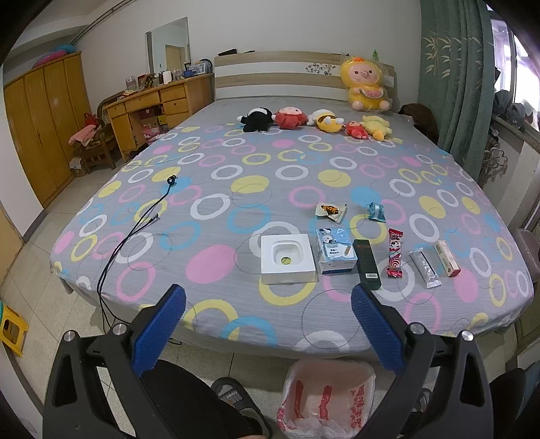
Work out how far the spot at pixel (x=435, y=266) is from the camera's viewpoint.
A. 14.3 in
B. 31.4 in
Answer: A
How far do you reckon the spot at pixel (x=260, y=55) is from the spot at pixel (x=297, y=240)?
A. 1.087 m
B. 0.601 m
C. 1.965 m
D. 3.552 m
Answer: C
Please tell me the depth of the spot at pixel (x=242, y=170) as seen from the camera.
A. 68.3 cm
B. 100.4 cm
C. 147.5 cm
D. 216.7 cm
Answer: A
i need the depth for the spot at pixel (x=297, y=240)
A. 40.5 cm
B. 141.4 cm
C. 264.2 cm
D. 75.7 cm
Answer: A
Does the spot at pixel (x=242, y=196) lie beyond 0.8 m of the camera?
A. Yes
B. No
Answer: B
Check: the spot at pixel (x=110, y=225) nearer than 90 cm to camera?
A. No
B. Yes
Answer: B
